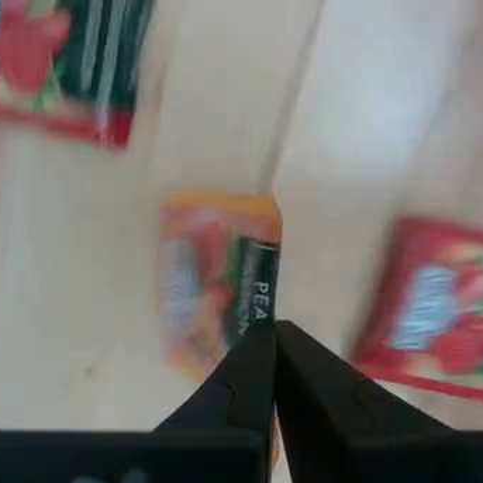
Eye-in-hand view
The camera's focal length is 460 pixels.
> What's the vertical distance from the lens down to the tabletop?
~6.2 inches
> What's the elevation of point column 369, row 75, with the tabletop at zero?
~0.0 inches
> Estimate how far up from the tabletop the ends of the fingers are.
~2.3 inches
